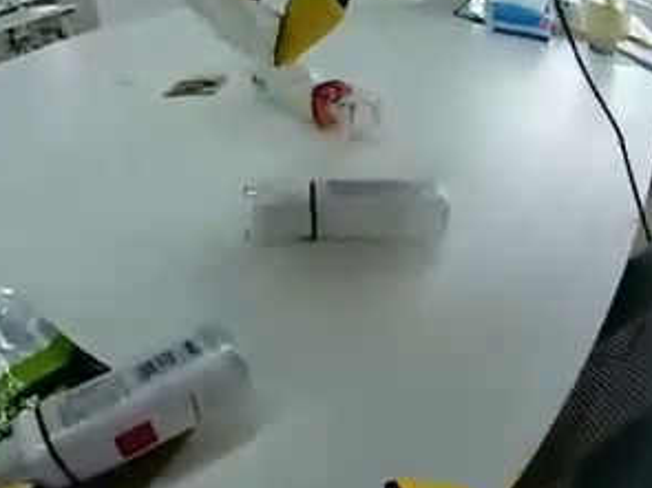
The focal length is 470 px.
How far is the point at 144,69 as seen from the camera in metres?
0.60

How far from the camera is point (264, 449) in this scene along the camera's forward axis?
0.555 feet

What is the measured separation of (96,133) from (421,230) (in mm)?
334

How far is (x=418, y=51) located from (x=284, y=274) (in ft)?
1.79

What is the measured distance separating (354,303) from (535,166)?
9.36 inches

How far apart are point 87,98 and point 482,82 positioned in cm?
50.6

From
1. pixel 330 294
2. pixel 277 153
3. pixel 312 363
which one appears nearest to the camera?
pixel 312 363

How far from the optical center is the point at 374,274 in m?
0.26

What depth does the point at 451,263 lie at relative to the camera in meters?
0.27

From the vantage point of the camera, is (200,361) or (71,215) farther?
(71,215)

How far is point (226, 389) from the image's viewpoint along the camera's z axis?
0.17 metres

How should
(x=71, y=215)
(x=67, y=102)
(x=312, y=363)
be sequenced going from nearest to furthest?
(x=312, y=363)
(x=71, y=215)
(x=67, y=102)

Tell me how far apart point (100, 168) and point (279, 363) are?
253 mm

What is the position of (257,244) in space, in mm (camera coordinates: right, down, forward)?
(-40, 0, 274)

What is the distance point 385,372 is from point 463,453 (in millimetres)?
52

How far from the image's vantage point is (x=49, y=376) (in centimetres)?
18.2

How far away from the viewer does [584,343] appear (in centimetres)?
21.9

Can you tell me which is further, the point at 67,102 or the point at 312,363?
the point at 67,102

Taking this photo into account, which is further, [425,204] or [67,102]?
[67,102]

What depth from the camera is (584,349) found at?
0.21 metres

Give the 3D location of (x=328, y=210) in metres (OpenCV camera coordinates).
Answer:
(0.002, -0.019, 0.267)

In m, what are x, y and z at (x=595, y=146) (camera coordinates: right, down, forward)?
(0.290, -0.103, 0.426)

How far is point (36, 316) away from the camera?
212mm
